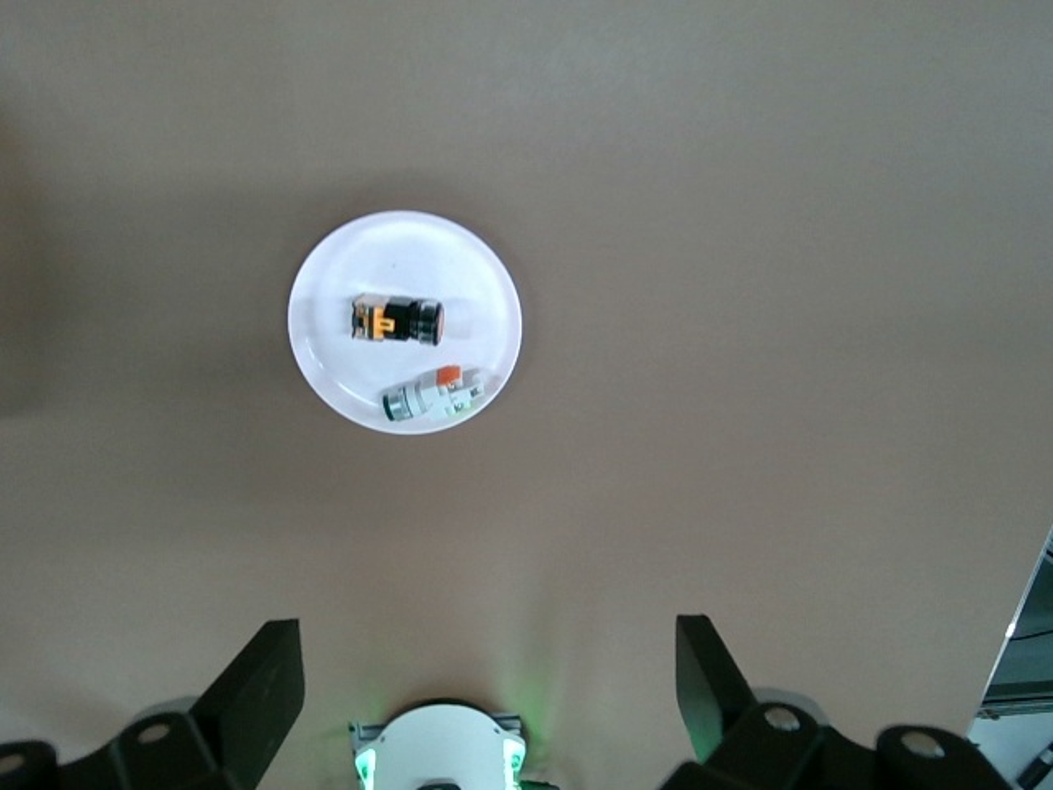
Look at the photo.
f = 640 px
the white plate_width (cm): 18
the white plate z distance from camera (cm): 50
